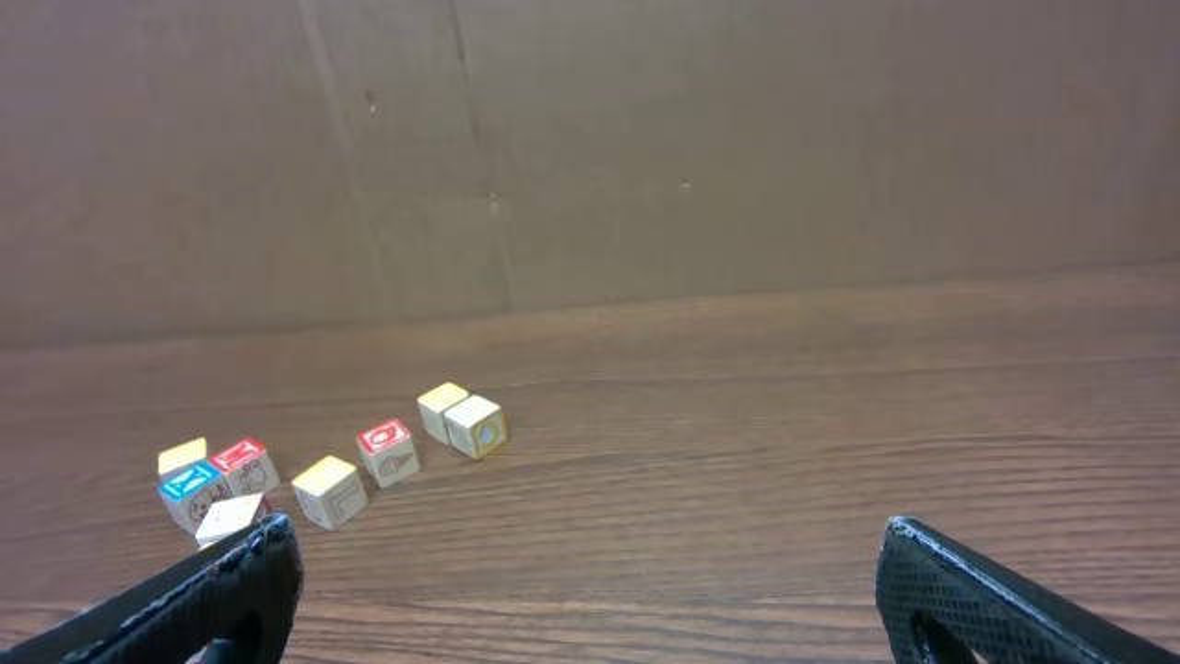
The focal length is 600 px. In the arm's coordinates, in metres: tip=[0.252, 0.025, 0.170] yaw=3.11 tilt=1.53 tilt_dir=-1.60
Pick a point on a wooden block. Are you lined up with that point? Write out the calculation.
Wooden block: at (329, 489)
Spot straight below the gripper: below the image
Gap right in the image ~ -0.181 m
Gap up in the image ~ 0.212 m
Image right, in the arm's axes = (cos(yaw), sin(yaw)) = (cos(3.11), sin(3.11)) = (-1.000, 0.032)
Image up, in the arm's axes = (-sin(yaw), cos(yaw)) = (-0.032, -1.000)
Move = gap right * image right + gap up * image up = -0.181 * (-1.000, 0.032) + 0.212 * (-0.032, -1.000) = (0.174, -0.218) m
Goal = tip + move = (0.252, 0.025) + (0.174, -0.218) = (0.426, -0.193) m
Length of the move = sqrt(0.174**2 + (-0.218)**2) = 0.279 m
Lined up (within 0.02 m)? 0.279 >= 0.02, so no
